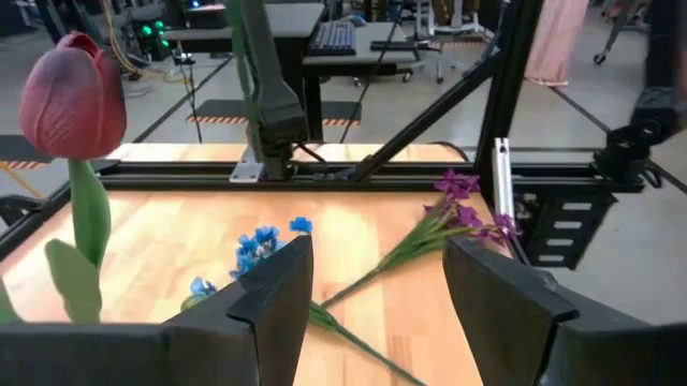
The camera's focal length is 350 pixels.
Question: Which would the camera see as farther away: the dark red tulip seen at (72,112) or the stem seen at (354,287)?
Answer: stem

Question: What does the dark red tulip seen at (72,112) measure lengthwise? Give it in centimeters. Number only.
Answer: 4.7

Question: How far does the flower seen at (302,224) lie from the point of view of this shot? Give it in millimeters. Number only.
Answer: 497

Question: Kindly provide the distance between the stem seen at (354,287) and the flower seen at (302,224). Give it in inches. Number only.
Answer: 4.7

